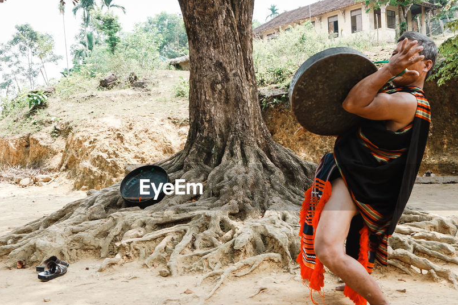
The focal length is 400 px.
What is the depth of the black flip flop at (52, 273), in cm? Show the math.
Edge pixels: (37, 276), (67, 265)
Actual size ~ 28.6 cm
Size in pixels = sqrt((67 - 37)**2 + (276 - 265)**2) = 32 px
Depth = focal length * actual size / size in pixels = 400 * 28.6 / 32 = 357.5 cm
